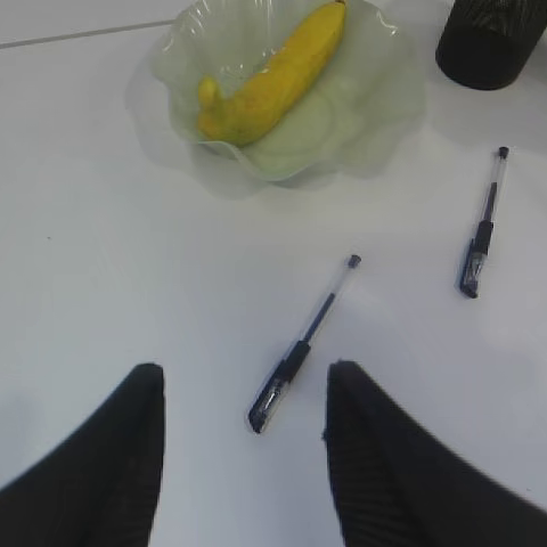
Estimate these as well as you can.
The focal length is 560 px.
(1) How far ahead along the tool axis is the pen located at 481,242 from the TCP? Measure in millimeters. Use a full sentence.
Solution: The axial distance from the jaws to the pen located at 481,242 is 300 millimeters.
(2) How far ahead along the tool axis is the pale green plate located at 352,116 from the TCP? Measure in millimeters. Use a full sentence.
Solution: The axial distance from the jaws to the pale green plate located at 352,116 is 401 millimeters.
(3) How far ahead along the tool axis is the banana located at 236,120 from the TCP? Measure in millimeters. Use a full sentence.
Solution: The axial distance from the jaws to the banana located at 236,120 is 335 millimeters.
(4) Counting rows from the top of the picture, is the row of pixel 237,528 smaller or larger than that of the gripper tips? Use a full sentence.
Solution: The row number is larger for pixel 237,528.
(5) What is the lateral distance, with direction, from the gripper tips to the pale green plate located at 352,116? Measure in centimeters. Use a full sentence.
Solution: With respect to the gripper tips, the lateral displacement of the pale green plate located at 352,116 is 9.7 centimeters right.
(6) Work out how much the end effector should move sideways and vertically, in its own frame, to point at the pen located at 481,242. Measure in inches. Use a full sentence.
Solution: Aligning the claw with the pen located at 481,242 in the gripper frame takes 7.1 inches right and 2.8 inches down.
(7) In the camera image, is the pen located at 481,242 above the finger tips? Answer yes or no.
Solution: Yes.
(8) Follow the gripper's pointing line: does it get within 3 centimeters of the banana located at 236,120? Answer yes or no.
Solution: Yes.
